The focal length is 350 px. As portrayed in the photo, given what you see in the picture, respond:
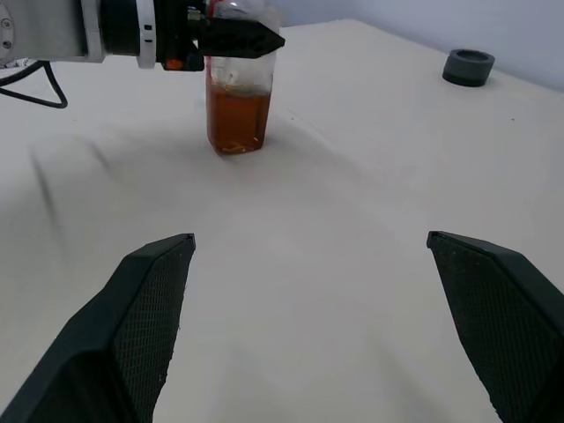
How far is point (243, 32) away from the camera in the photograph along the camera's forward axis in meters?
0.257

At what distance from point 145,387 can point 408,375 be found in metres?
0.156

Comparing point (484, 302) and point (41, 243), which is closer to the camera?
point (484, 302)

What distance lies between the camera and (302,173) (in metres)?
0.331

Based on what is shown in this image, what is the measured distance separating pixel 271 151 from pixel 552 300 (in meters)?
0.310

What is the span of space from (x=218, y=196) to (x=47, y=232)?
0.133 m

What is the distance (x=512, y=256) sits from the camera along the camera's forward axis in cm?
7.6

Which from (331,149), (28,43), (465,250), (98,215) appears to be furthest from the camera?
(331,149)

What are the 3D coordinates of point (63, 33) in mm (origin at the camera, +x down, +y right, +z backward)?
(-118, -140, -225)

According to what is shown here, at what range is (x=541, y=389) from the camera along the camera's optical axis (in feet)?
0.197

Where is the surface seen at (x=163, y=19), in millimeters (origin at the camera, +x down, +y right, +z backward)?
(-136, -80, -241)

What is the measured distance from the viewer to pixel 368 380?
0.183m

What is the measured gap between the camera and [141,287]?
0.067 meters

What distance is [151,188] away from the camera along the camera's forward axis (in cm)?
30.5

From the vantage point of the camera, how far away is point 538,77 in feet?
1.640

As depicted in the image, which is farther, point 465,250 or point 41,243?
point 41,243

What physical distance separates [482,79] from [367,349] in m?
0.456

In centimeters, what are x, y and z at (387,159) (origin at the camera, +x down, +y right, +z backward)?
(-5.3, 11.0, -34.6)

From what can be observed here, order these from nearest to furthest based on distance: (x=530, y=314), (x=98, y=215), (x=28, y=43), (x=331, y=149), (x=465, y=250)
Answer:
1. (x=530, y=314)
2. (x=465, y=250)
3. (x=28, y=43)
4. (x=98, y=215)
5. (x=331, y=149)

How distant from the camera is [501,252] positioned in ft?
0.253

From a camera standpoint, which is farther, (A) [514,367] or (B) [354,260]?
(B) [354,260]

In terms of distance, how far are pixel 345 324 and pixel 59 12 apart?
26.5 cm
